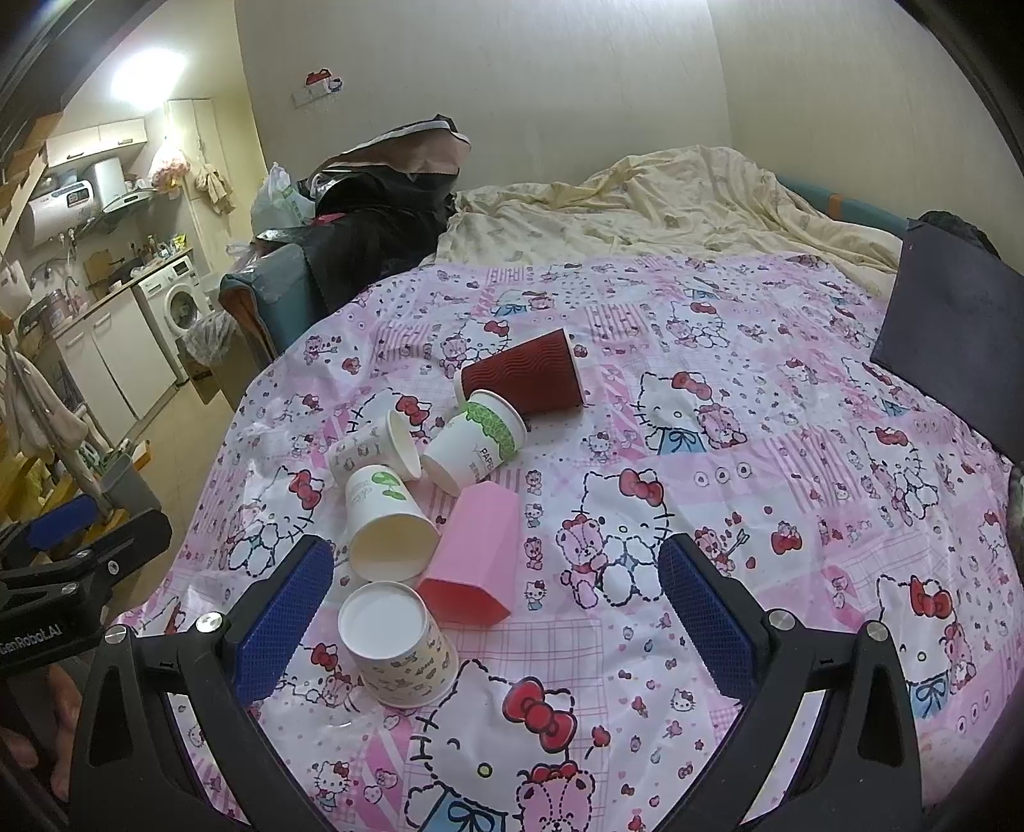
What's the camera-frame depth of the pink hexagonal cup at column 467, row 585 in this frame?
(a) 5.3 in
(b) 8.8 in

(b)

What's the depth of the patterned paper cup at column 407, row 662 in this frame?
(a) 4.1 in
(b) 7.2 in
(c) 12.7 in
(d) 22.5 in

(b)

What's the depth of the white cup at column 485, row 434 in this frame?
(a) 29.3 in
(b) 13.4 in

(b)

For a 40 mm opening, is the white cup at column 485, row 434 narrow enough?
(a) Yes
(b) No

(b)

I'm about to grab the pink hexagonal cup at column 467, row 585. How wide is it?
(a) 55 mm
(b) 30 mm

(a)

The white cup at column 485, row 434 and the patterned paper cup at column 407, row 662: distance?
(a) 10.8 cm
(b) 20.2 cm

(b)

